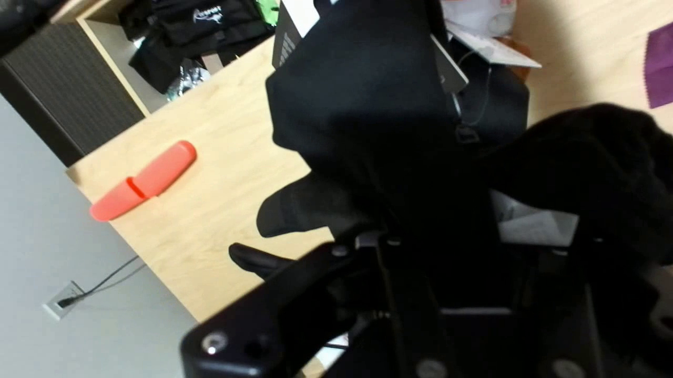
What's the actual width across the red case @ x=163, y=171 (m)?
0.043 m
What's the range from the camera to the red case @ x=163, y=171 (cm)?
57.7 cm
